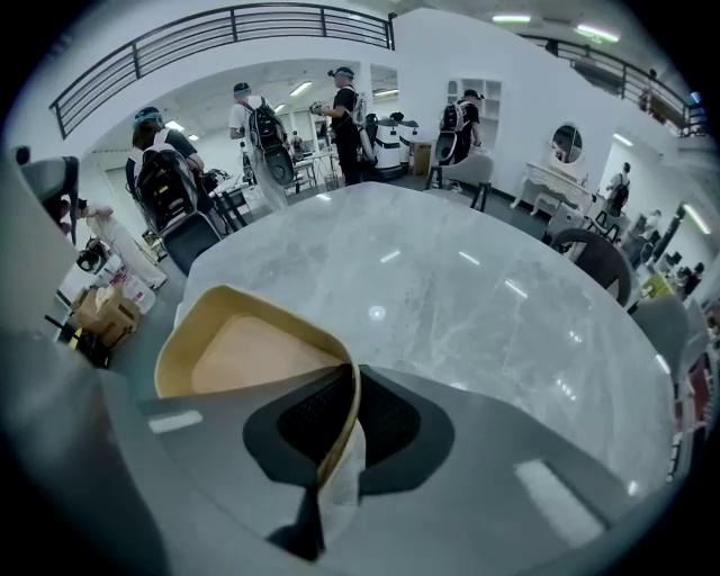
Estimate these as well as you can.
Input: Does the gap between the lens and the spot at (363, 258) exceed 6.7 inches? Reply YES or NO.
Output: YES
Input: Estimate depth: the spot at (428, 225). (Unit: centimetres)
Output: Estimated at 32.5 centimetres.
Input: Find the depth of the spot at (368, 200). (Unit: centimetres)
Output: I'd say 42.9 centimetres.
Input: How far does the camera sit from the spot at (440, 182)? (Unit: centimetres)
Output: It's 125.4 centimetres away.
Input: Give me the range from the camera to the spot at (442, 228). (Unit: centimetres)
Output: 31.5 centimetres, roughly.
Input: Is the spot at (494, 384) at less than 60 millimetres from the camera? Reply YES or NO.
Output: NO
